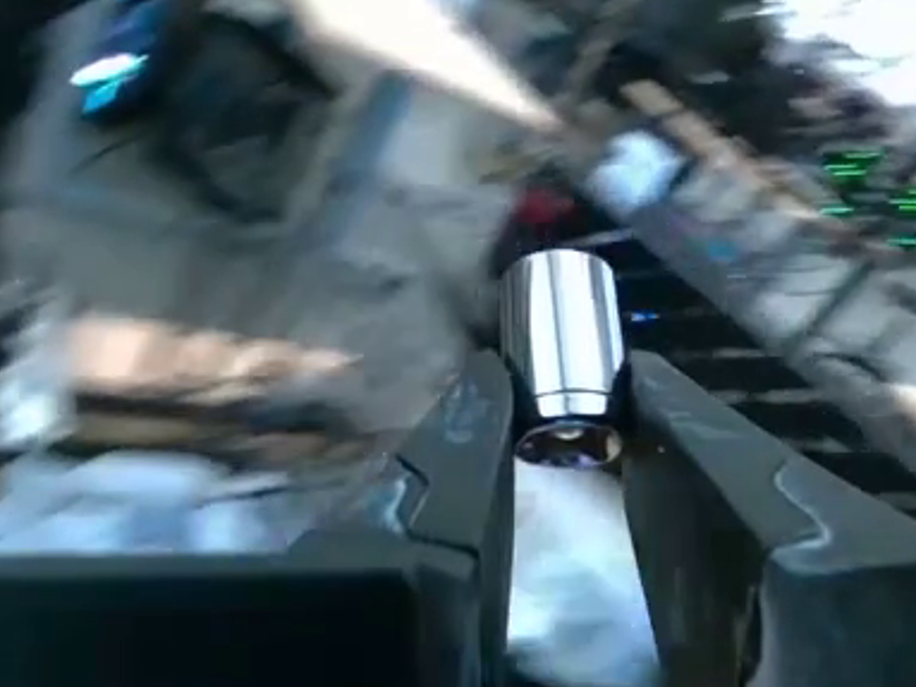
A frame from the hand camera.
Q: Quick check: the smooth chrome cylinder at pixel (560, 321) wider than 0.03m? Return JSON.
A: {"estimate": false}
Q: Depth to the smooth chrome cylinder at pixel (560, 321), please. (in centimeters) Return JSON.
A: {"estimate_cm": 10}
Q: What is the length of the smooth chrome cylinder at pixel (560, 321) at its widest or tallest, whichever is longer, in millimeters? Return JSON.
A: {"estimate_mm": 30}
